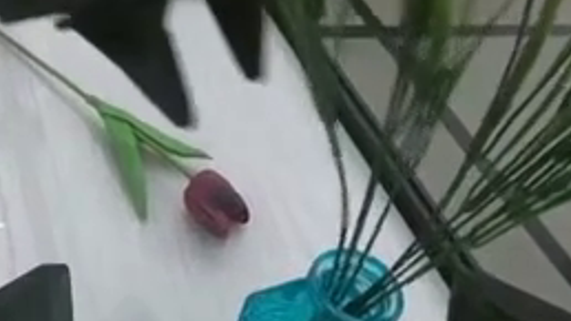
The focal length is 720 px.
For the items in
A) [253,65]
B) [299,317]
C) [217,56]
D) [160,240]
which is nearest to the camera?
[299,317]

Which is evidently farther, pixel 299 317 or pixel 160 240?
pixel 160 240

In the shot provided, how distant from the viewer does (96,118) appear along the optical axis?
548 mm

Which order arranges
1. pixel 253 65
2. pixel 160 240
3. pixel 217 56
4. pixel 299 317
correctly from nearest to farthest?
1. pixel 299 317
2. pixel 253 65
3. pixel 160 240
4. pixel 217 56

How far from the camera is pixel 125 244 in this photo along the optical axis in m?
0.47

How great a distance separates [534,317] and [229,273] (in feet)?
1.31

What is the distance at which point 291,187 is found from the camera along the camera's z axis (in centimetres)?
55.8

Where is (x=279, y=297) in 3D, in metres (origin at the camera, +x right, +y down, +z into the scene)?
(-0.004, 0.068, 0.357)

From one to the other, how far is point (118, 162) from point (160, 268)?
0.10m

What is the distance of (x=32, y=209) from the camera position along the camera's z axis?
1.532 feet

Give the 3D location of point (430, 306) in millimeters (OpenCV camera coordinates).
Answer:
(99, 102, 513)

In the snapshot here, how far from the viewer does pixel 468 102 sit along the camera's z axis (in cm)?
234.0

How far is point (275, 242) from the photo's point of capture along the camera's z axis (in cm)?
51.3

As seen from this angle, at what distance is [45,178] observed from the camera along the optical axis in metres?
0.49

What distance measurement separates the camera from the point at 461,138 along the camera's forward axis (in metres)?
2.19

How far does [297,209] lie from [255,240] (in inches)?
1.98

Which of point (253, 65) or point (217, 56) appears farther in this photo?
point (217, 56)

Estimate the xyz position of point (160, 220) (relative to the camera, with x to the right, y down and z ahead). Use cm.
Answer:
(-8.9, 4.2, 49.4)

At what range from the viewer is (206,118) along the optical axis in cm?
58.6

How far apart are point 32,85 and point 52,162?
0.285ft

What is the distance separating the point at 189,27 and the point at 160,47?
36.2cm

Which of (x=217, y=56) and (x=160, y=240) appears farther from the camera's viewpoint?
(x=217, y=56)

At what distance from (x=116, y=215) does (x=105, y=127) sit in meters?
0.09
